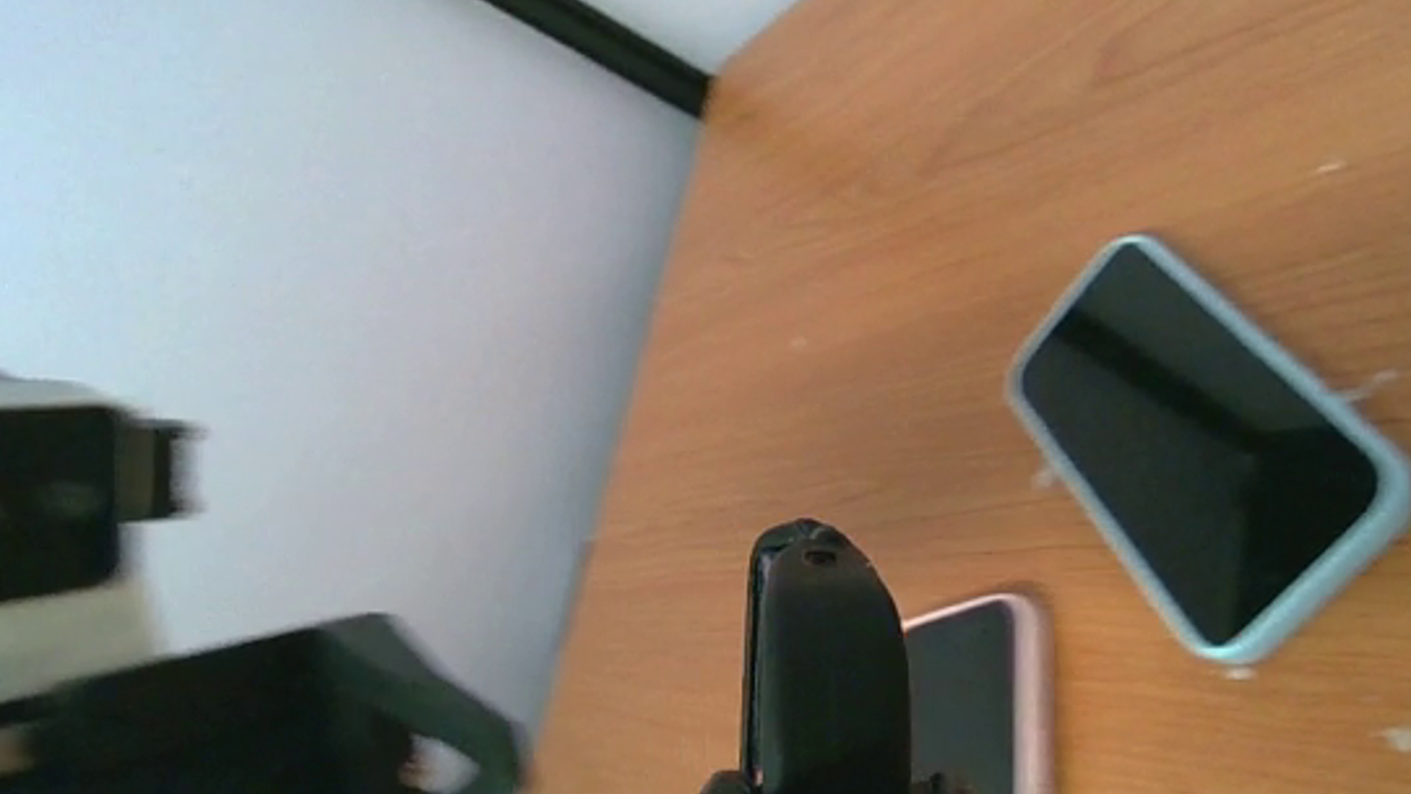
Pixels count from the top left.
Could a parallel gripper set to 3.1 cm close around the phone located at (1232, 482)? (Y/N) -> N.
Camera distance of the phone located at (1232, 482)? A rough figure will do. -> Roughly 30 cm.
